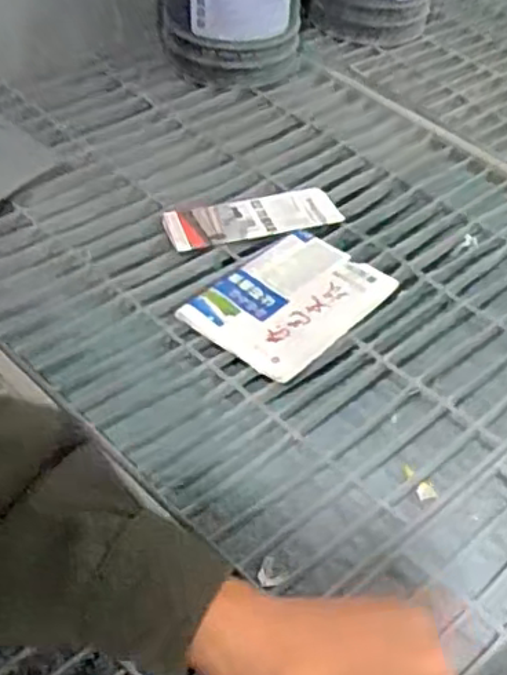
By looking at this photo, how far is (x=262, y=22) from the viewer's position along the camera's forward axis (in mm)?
1481

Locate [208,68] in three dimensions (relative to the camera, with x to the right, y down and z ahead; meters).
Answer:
(-0.077, -0.468, 1.478)

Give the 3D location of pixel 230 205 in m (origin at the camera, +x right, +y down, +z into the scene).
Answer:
(-0.034, -0.200, 1.270)

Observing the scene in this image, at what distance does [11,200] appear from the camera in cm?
118.0

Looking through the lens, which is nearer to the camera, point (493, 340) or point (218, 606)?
point (218, 606)

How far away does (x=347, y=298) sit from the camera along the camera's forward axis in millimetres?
1163

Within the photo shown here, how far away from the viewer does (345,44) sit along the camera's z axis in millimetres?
1659

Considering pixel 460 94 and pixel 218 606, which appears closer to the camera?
pixel 218 606

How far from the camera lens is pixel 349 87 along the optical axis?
160.7 centimetres

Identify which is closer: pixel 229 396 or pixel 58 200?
pixel 229 396

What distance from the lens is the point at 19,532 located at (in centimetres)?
33.8

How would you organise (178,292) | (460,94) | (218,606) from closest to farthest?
(218,606)
(178,292)
(460,94)

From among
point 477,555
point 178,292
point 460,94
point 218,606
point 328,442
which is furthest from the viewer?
point 460,94

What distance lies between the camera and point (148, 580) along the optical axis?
33.5 cm

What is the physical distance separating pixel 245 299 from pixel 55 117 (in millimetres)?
509

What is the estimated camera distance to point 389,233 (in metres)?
1.304

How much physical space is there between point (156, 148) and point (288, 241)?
30.4cm

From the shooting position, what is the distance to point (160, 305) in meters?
1.124

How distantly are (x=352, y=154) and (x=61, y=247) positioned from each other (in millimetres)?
570

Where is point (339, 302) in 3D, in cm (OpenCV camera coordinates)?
(12.5, -4.8, 115.1)

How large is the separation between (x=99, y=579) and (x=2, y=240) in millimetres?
913

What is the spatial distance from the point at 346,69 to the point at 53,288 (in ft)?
2.810

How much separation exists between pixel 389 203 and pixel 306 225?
0.562ft
